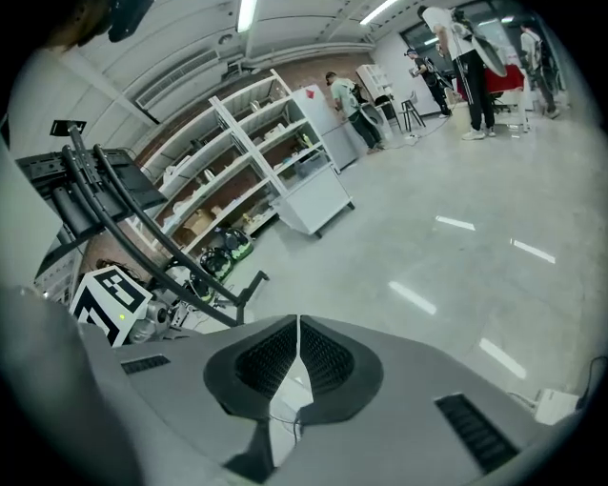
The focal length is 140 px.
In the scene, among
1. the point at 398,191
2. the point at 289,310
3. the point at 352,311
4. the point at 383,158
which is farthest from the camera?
the point at 383,158

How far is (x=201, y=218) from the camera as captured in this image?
5.426 ft

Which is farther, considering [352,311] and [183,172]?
[183,172]

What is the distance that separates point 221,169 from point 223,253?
144.6 cm

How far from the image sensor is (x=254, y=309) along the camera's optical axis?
3.051 feet

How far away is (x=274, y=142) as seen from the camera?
2096 mm

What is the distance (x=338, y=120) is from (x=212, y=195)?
8.236 feet

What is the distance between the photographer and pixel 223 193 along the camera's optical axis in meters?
2.196

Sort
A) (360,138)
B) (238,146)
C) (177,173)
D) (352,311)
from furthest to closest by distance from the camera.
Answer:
(360,138) → (238,146) → (177,173) → (352,311)

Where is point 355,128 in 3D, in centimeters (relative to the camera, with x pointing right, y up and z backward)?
(88.9, 194.7, -200.0)

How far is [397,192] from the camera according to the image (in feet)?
3.235

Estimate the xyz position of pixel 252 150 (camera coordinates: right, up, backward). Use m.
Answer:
(-0.678, 1.227, -1.647)

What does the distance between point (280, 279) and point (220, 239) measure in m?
1.449

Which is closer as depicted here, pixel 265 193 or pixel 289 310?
pixel 289 310

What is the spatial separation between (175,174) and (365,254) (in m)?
2.247

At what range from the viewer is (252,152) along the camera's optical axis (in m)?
1.659

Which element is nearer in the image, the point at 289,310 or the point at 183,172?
the point at 289,310

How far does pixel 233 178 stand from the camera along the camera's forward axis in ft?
7.180

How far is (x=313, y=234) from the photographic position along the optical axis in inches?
48.74

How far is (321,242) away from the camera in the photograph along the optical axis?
1082 millimetres

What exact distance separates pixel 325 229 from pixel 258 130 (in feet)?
7.288

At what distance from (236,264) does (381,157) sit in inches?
100.28

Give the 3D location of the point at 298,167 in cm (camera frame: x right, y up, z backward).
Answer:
(-8.4, 127.1, -225.6)
